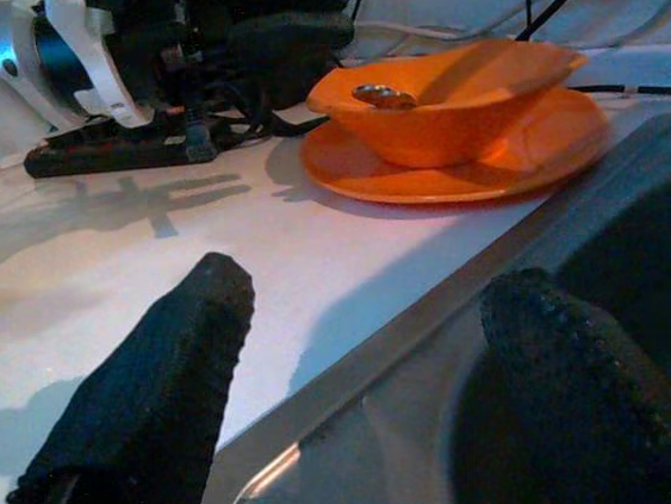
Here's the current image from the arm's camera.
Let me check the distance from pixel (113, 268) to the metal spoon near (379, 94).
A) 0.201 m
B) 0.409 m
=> A
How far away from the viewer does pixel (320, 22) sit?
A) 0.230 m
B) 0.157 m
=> A
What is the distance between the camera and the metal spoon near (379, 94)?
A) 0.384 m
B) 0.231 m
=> B
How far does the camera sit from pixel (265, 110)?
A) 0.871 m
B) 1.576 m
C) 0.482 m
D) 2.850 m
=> C
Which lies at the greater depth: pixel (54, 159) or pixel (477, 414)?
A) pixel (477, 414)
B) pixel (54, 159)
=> B
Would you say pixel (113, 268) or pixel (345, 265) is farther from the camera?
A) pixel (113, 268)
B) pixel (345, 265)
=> A
